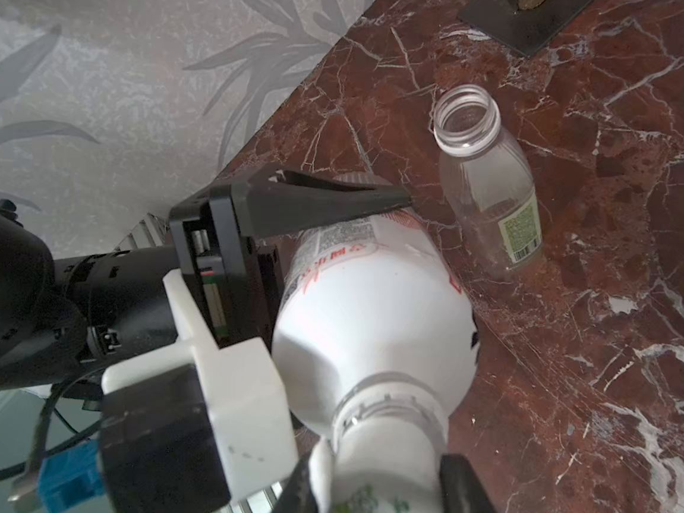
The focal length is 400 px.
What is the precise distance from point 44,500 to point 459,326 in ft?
0.394

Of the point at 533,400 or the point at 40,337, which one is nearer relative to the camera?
the point at 40,337

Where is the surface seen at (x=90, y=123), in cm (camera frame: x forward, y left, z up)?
(60.5, 35.5, 17.8)

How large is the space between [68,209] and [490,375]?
0.650 m

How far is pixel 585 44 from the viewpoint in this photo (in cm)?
42.4

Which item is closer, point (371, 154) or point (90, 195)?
point (371, 154)

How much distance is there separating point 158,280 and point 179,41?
536 mm

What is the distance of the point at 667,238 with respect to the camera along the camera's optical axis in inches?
12.63

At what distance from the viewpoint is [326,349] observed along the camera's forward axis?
12.7cm

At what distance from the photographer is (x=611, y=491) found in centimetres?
28.6

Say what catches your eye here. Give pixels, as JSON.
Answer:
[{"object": "clear bottle", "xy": [490, 191]}]

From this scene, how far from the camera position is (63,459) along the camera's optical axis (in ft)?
0.382

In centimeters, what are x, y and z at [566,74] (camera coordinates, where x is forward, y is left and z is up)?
(42.4, -25.5, 19.3)

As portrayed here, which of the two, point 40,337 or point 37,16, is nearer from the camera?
point 40,337

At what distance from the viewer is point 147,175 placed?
68.9 centimetres

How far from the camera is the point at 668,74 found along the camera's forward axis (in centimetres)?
36.7

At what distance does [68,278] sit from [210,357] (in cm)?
10.6

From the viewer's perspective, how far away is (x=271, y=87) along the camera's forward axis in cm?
70.9
